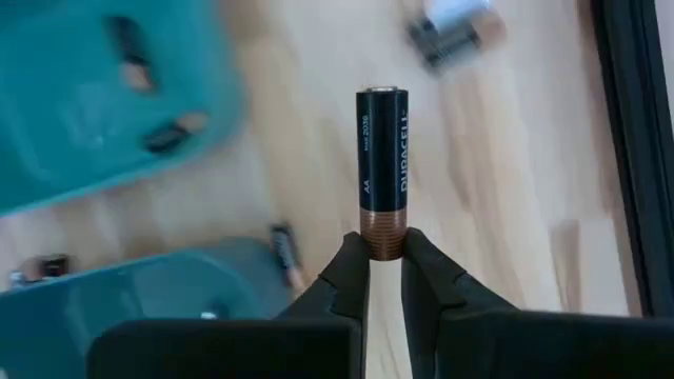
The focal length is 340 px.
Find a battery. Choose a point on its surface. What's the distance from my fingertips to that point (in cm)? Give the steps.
Where the fingertips would meet: pixel (373, 250), depth: about 10.9 cm
Battery: pixel (380, 100), depth: about 8.1 cm
Ahead = object depth - fingertip depth = 8.1 - 10.9 = -2.8 cm
Right of the fingertips: about -0.1 cm
Down from the fingertips: about -4.0 cm
Straight-line distance = sqrt(ahead^2 + right^2 + down^2) = sqrt((-2.8)^2 + (-0.1)^2 + (-4.0)^2) = 4.9 cm
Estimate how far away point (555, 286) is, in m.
0.227
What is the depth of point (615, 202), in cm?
21.5
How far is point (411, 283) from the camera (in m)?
0.084
